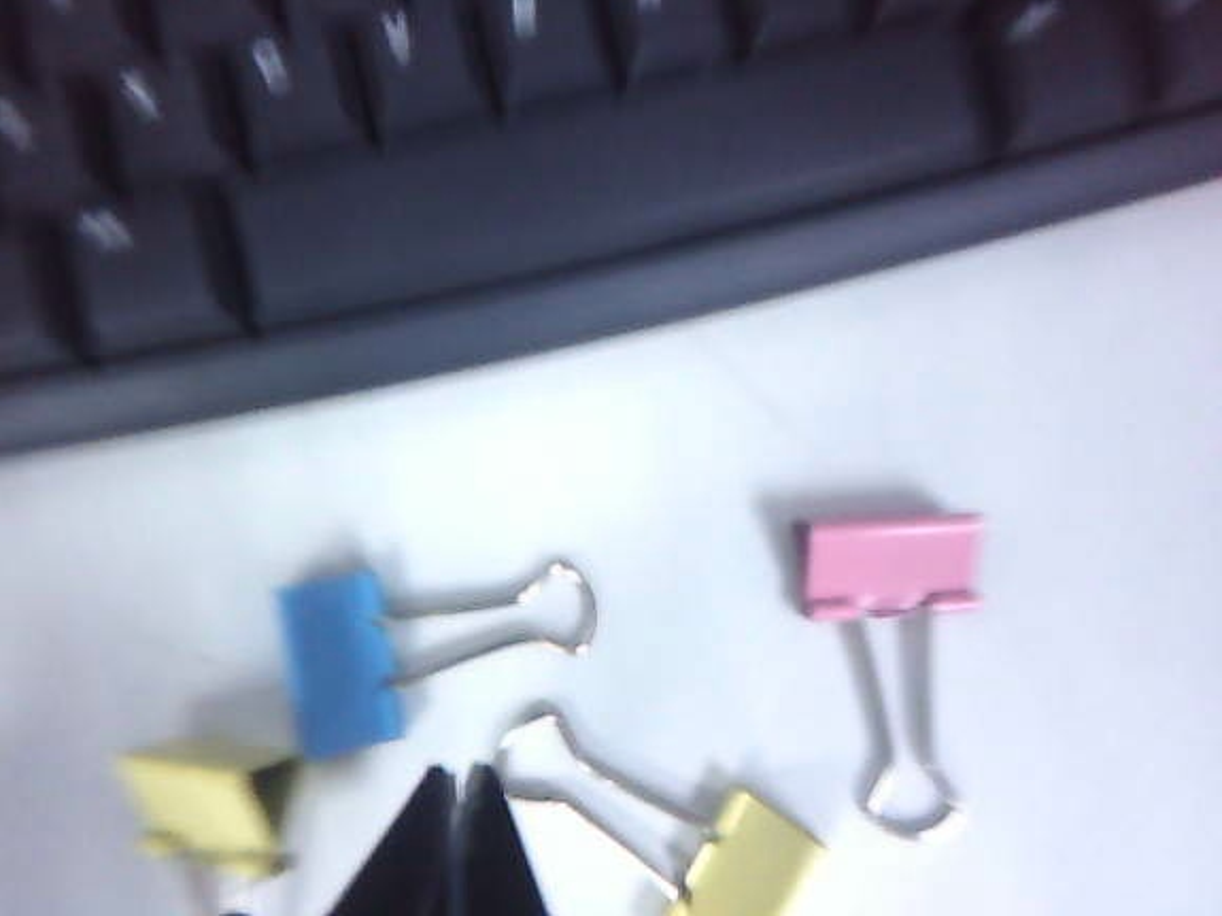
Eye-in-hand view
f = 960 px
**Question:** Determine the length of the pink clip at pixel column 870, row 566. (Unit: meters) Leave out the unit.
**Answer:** 0.025

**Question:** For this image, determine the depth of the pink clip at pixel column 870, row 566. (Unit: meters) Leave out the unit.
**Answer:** 0.146

